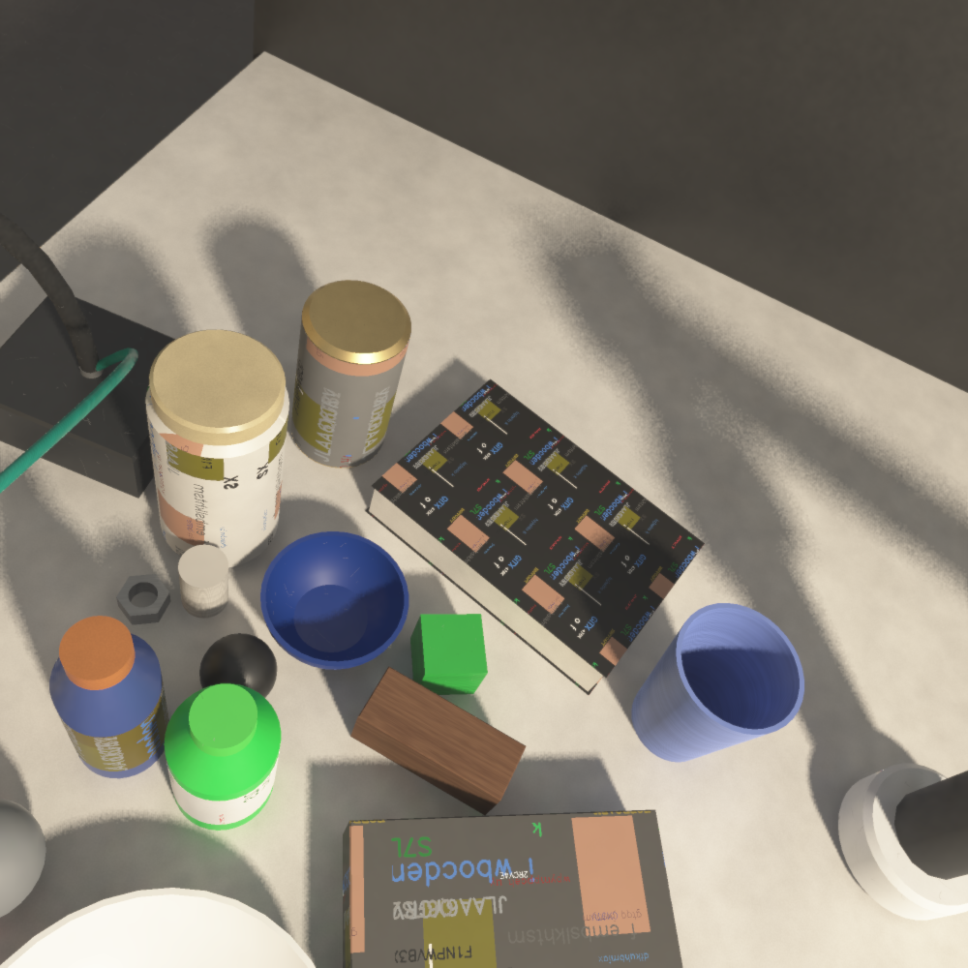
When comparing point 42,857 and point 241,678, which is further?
point 241,678

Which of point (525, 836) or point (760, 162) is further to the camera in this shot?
point (760, 162)

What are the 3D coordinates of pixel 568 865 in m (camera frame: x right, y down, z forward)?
(0.045, 0.205, 0.487)

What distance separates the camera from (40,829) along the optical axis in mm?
442

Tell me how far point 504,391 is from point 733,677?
250 mm

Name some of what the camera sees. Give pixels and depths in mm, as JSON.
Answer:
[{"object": "cup", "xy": [724, 679], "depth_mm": 570}, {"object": "book", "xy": [535, 532], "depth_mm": 597}]

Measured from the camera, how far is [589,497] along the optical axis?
24.52 inches

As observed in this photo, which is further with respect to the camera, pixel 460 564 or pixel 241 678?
pixel 460 564

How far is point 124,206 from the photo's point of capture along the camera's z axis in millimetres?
708

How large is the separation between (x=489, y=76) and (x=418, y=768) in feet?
1.888

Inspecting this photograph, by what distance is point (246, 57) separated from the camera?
85.64 inches

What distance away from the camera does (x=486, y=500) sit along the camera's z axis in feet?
1.973

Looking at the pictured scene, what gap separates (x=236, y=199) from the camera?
740 mm

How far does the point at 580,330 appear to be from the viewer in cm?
75.3

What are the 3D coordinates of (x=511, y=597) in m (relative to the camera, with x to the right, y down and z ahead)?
(0.017, 0.071, 0.568)

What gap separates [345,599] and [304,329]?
0.169 meters

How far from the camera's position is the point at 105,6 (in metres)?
2.154

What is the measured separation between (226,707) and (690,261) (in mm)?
602
